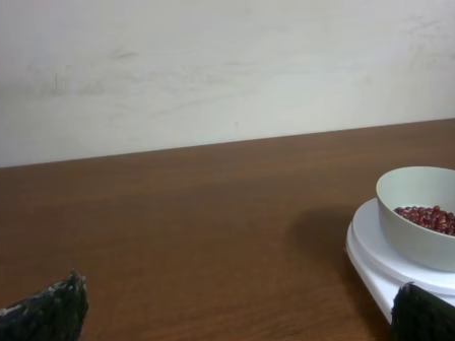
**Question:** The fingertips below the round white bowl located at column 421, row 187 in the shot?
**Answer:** yes

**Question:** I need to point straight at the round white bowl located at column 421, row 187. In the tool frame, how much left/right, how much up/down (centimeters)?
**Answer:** 18.8 to the right; 8.5 down

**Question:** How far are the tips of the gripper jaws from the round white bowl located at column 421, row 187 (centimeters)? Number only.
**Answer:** 31.8

